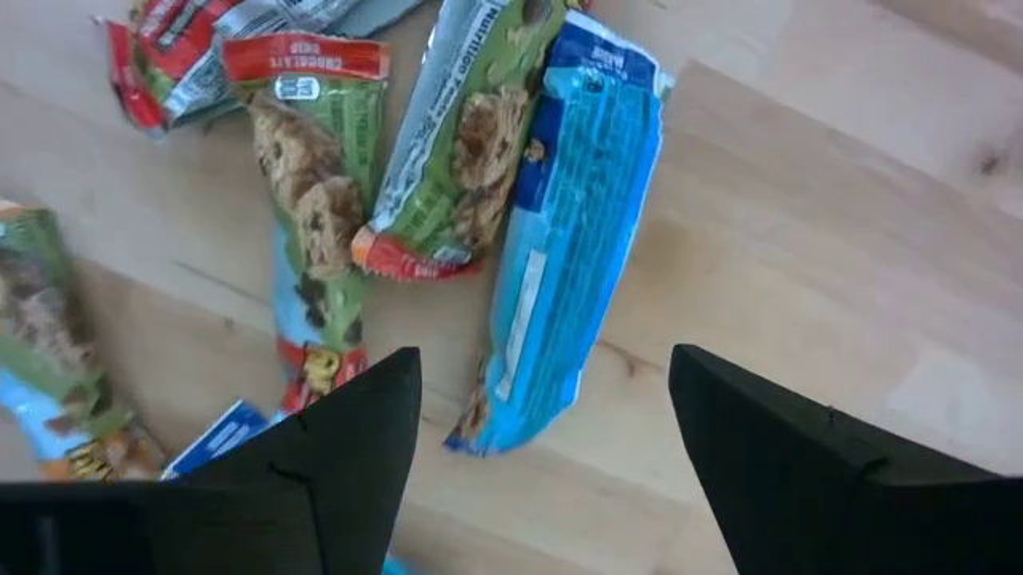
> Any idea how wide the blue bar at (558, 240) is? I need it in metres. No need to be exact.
0.03 metres
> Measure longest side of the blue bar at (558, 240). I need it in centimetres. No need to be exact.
12 centimetres
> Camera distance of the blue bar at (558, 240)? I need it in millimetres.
139 millimetres
